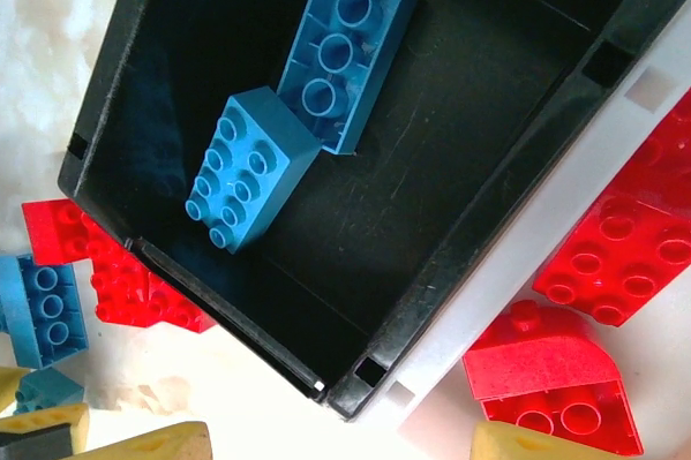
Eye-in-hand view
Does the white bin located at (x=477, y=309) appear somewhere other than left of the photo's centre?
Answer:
yes
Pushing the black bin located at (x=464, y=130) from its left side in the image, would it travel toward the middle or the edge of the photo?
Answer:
the edge
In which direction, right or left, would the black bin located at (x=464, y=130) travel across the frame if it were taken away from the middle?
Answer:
right
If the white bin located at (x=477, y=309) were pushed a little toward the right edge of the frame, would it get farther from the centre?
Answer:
yes
